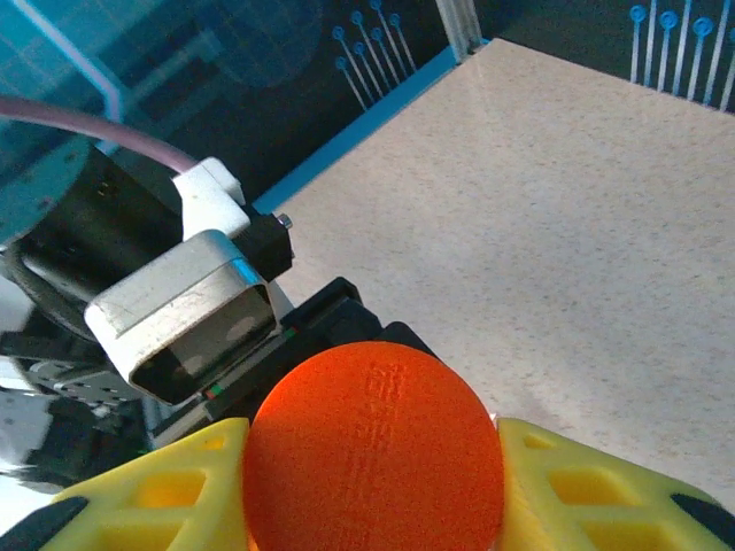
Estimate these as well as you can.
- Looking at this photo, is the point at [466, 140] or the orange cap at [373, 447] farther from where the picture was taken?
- Probably the point at [466, 140].
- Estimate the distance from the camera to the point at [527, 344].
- 431 millimeters or so.
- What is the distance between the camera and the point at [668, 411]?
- Roughly 353 millimeters from the viewpoint.
